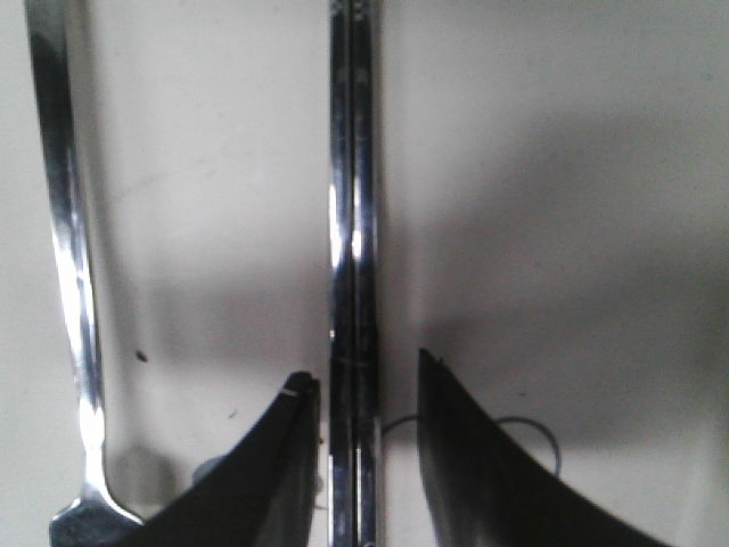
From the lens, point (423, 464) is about 11.3cm away.
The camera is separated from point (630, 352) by 12.7cm.
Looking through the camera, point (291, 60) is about 11.2cm away.
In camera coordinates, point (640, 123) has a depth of 11.3cm.
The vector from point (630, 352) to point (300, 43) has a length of 9.8cm.
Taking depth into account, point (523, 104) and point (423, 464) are 7.5cm apart.
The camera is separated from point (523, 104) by 11.3cm.
